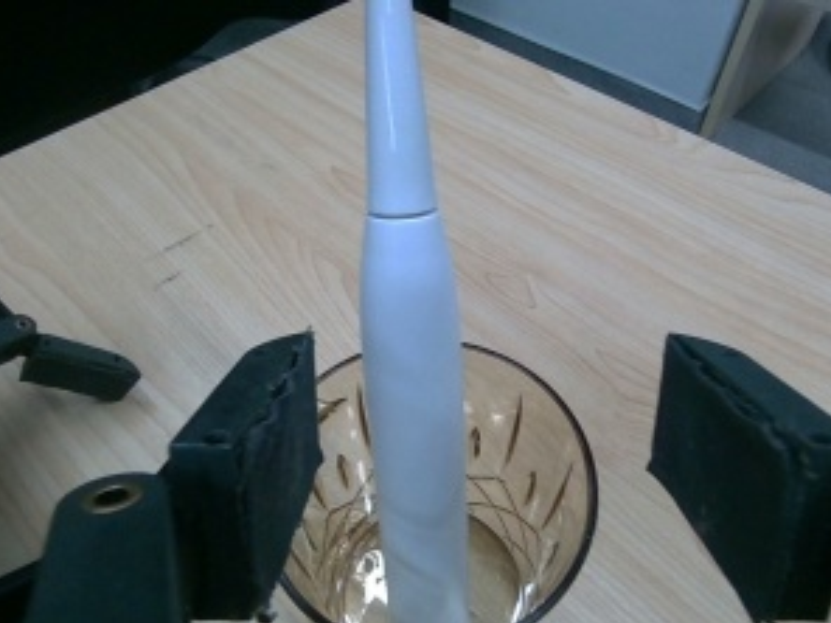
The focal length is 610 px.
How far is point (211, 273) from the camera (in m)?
0.31
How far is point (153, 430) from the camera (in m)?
0.26
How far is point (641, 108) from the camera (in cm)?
138.7
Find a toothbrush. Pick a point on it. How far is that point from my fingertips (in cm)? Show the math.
Where the fingertips would meet: at (485, 371), depth ≈ 11.2 cm
Toothbrush: at (405, 273), depth ≈ 12.9 cm
Ahead = object depth - fingertip depth = 12.9 - 11.2 = 1.7 cm
Right of the fingertips ≈ -1.5 cm
Down from the fingertips ≈ -2.0 cm
Distance = sqrt(ahead^2 + right^2 + down^2) = sqrt(1.7^2 + (-1.5)^2 + (-2.0)^2) = 3.0 cm
